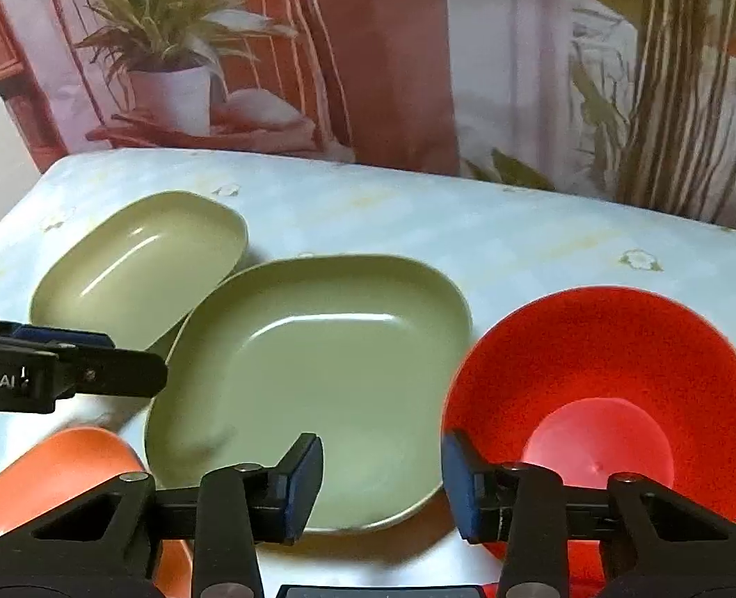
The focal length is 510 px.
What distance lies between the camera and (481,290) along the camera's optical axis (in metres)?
0.286

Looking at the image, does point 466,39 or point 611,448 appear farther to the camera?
point 466,39

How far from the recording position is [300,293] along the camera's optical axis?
28.2 centimetres

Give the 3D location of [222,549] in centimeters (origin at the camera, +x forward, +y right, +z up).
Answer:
(6.5, -2.1, -3.5)

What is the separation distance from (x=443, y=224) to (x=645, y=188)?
0.177 m

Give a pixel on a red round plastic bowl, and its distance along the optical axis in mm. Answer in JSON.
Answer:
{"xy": [606, 400], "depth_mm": 200}

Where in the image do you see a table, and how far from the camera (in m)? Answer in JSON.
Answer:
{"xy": [545, 268], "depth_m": 0.291}

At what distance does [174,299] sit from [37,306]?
10.4cm

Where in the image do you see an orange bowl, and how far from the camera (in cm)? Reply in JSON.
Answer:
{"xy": [51, 482], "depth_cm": 22.0}

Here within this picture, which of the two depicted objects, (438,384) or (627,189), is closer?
(438,384)

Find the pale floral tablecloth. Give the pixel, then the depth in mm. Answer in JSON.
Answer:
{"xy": [718, 281], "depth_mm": 261}

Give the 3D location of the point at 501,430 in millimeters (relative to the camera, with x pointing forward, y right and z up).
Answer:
(189, 51, -50)

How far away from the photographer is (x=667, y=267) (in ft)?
0.904

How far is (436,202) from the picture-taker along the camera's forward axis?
1.161 feet

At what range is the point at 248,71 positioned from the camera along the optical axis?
472mm

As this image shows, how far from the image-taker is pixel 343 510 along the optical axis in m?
0.205

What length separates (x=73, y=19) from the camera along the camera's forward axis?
1.694 feet

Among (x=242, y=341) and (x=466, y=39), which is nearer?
(x=242, y=341)

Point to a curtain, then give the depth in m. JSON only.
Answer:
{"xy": [510, 10], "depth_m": 0.320}

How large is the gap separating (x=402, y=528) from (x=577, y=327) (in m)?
0.110

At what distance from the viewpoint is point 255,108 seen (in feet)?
1.656

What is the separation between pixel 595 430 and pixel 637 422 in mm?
20
